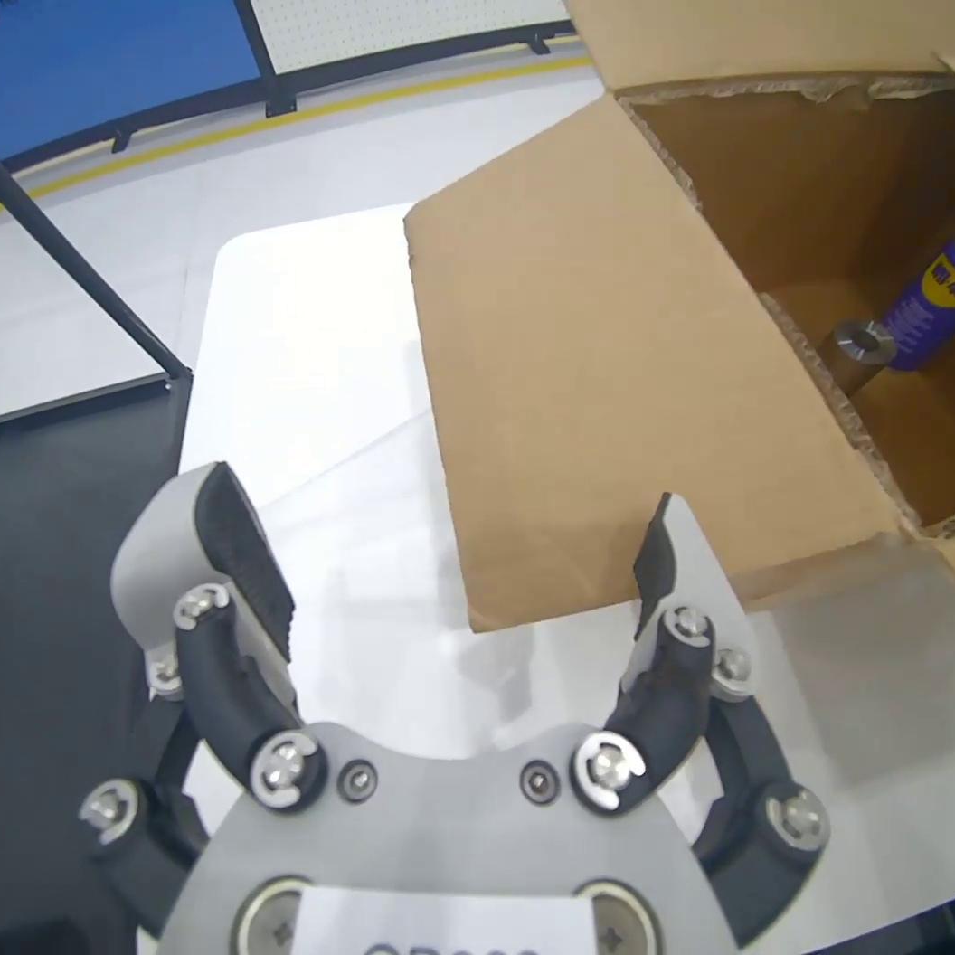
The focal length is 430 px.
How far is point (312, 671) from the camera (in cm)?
24.8
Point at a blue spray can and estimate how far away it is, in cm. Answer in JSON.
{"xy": [915, 326], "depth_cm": 25.8}
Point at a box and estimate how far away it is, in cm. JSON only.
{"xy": [626, 293], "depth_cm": 15.3}
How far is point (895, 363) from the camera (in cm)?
28.6
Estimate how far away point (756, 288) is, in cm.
32.6
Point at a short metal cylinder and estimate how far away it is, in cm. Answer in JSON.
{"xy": [855, 349], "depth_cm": 24.5}
